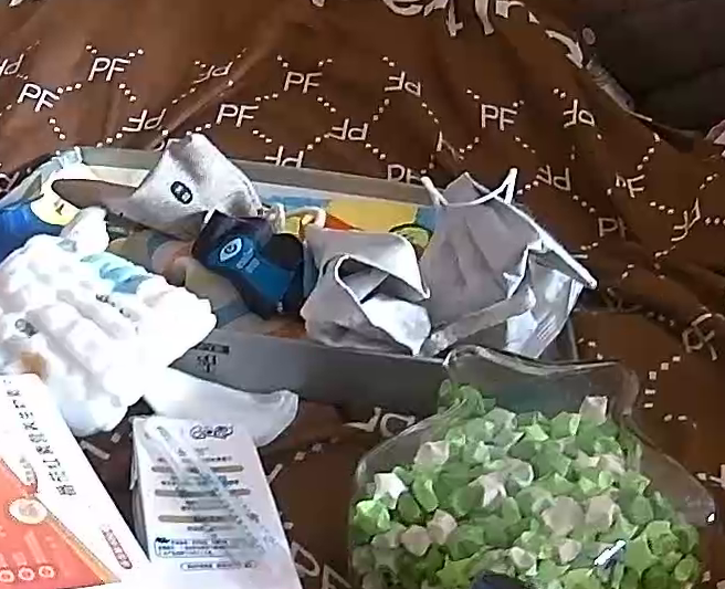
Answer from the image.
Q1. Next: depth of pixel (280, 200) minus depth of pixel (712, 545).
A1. Pixel (280, 200) is farther by 29.8 cm.

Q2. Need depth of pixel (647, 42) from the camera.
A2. The depth is 84.4 cm.

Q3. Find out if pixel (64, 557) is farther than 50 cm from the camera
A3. no

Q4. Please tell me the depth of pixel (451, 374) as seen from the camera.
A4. Roughly 35.1 cm from the viewpoint.

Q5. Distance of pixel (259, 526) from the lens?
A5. 29.2 cm or so.

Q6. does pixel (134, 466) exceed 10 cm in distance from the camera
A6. yes

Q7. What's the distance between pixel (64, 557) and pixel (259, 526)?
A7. Looks like 7.8 cm.

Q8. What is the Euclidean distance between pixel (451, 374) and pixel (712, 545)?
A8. That's roughly 13.7 cm.

